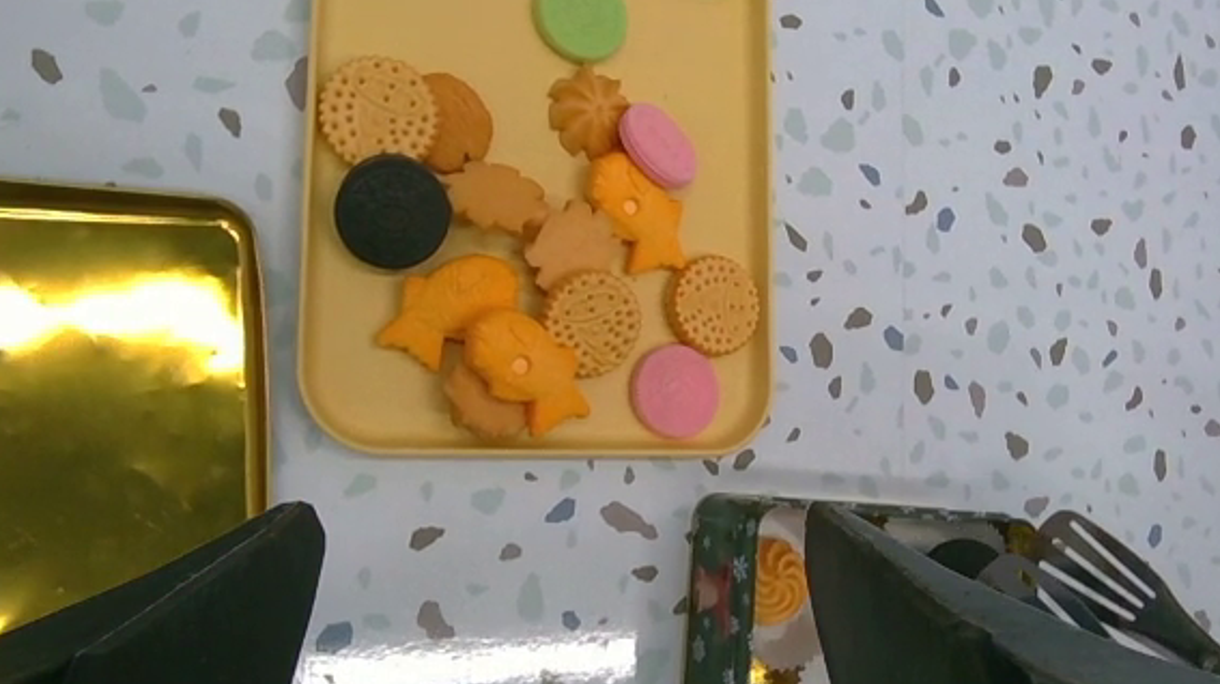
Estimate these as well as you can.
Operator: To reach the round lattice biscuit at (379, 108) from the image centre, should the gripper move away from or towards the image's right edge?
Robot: away from
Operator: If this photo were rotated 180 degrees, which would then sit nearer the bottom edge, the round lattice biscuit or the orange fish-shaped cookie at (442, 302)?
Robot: the round lattice biscuit
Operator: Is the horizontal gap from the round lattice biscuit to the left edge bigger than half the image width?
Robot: no
